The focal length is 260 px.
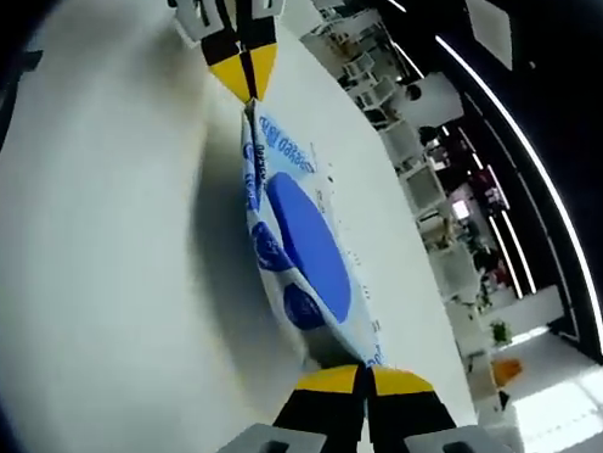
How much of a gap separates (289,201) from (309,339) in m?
0.10

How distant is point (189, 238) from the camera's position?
0.15 m

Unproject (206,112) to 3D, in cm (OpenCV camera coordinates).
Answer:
(-8.9, -10.0, 20.3)

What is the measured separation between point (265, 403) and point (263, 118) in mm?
195

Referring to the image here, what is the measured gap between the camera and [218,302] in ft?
0.48

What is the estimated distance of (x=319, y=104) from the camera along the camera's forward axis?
49.0 centimetres

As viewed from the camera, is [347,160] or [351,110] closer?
[347,160]

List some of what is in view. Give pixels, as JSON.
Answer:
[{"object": "table", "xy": [106, 259]}]

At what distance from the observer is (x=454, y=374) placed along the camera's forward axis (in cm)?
49.7

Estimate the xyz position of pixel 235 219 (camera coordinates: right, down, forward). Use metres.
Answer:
(-0.049, -0.005, 0.187)

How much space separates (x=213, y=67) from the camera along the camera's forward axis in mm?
153

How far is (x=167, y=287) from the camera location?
0.12 m

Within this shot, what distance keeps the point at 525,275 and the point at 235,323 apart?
16.879 feet

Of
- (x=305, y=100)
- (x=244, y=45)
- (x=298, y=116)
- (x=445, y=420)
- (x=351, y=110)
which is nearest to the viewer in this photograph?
(x=445, y=420)

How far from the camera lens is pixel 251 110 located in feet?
0.59

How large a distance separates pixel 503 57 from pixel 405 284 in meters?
3.94

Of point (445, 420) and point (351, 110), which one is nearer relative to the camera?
point (445, 420)

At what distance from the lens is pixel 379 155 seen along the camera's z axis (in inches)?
31.96
